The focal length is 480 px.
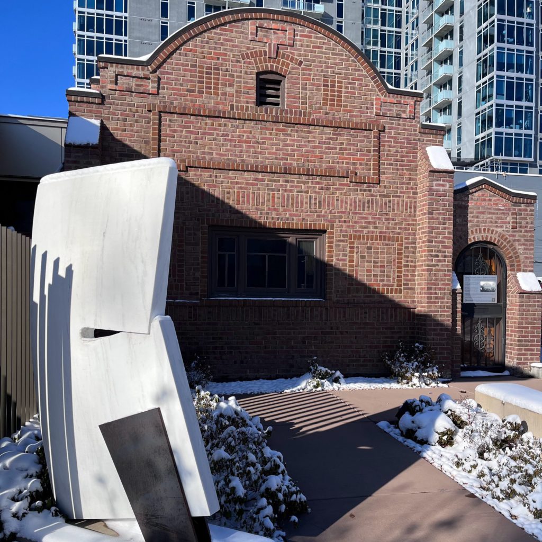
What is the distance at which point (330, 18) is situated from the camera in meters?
46.5

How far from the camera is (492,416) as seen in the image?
6.09 meters

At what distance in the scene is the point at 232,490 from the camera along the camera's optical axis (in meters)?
3.62

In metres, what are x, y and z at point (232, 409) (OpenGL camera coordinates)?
(-0.39, -1.39, -4.84)

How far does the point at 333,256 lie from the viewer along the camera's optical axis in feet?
30.1

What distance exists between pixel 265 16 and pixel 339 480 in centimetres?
804

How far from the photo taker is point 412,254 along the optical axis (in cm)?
955

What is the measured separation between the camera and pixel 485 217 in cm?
991

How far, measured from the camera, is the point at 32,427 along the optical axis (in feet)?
15.8

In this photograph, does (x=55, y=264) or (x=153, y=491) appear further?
(x=55, y=264)

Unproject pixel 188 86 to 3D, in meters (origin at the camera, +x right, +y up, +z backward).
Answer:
(-1.48, 3.33, -8.69)

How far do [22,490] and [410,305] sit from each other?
7.62 metres

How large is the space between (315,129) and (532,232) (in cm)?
514

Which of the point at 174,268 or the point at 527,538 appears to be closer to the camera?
the point at 527,538

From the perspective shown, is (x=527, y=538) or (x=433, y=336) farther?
(x=433, y=336)

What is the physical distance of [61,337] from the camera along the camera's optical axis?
3.30 meters

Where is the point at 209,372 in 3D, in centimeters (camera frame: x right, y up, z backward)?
(-108, -180, -850)

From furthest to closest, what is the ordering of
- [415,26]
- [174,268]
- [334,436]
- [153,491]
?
[415,26] > [174,268] > [334,436] > [153,491]

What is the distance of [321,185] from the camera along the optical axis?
9172 millimetres

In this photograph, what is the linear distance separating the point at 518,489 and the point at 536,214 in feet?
91.1

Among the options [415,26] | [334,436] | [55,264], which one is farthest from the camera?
[415,26]

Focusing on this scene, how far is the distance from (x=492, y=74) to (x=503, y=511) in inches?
1804

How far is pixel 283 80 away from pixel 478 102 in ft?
136
